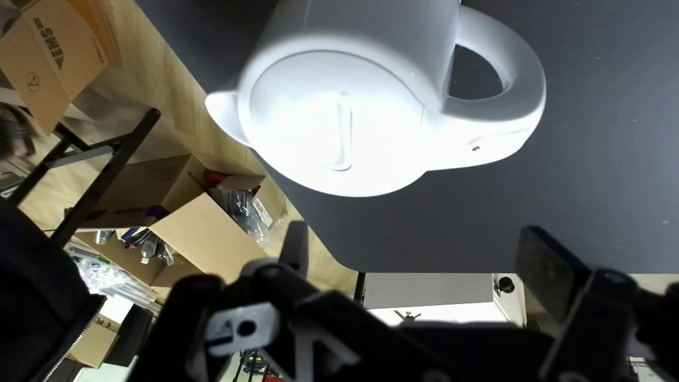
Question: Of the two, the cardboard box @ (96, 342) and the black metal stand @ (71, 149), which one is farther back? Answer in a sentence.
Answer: In this photo, of the cardboard box @ (96, 342) and the black metal stand @ (71, 149), the more distant one is the cardboard box.

